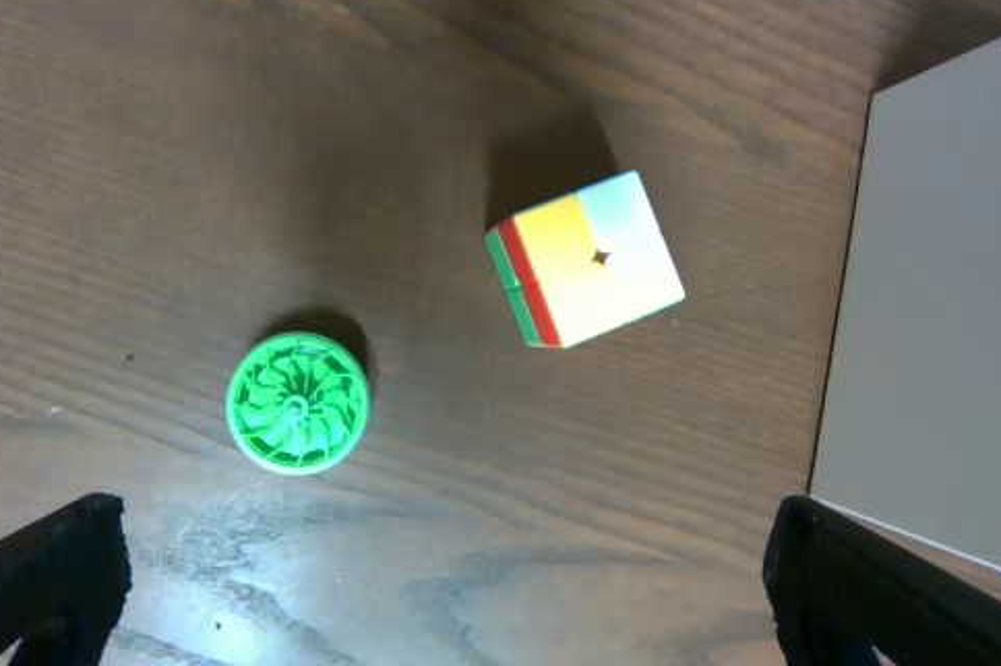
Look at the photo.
**Question:** The gripper is over the multicoloured cube at pixel (582,259) and must go to the green round toy. Which way across the image should it move, left or right?
**Answer:** left

**Question:** Which way, left or right, would the multicoloured cube at pixel (582,259) travel in the picture if someone kicked it straight at the green round toy?
**Answer:** left

**Question:** Reading the picture upward from its lower edge, which comes last, the green round toy or the multicoloured cube at pixel (582,259)?
**Answer:** the multicoloured cube

